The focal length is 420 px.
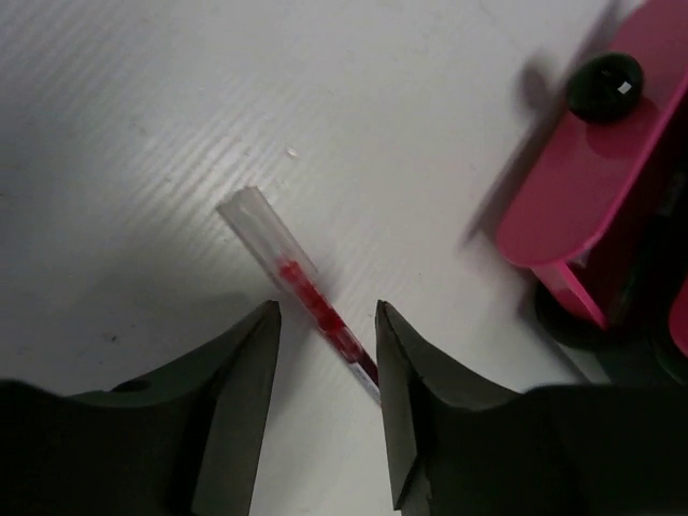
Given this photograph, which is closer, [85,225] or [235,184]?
[85,225]

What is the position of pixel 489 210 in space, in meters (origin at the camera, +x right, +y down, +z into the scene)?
(0.074, -0.028, 0.215)

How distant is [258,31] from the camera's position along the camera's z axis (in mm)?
145

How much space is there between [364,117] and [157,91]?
78 millimetres

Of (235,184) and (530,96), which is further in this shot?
(530,96)

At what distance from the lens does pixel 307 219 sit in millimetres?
166

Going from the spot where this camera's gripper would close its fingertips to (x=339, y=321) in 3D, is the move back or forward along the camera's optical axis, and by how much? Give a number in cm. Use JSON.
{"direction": "forward", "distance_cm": 2.5}

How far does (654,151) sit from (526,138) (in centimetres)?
9.0

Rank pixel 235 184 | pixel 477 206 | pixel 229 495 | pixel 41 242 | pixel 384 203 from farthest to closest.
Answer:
pixel 477 206 > pixel 384 203 > pixel 235 184 > pixel 41 242 > pixel 229 495

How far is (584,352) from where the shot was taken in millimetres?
209

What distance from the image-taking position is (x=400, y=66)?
0.175 metres

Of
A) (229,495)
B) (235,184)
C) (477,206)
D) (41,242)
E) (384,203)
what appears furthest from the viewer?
(477,206)

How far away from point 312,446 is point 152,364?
3.16 inches

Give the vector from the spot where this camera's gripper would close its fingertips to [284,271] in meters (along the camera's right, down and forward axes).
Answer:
(-0.017, -0.014, 0.015)

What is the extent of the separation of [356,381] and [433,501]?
12.7 cm

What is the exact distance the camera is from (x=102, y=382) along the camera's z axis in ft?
0.457

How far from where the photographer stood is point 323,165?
165 millimetres

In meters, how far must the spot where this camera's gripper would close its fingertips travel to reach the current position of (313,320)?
0.027

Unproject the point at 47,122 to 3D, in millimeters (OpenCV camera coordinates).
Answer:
(-86, -41, 121)

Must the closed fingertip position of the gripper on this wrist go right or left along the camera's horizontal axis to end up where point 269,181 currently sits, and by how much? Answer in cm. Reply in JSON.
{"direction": "left", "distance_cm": 2.1}

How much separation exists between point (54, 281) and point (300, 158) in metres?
0.091

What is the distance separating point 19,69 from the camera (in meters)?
0.116

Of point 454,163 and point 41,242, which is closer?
point 41,242

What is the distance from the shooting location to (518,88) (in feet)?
0.690

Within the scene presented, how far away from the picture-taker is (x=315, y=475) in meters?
0.189

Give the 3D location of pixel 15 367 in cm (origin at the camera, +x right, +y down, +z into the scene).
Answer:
(-10.0, 3.1, 12.7)

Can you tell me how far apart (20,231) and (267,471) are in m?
0.127
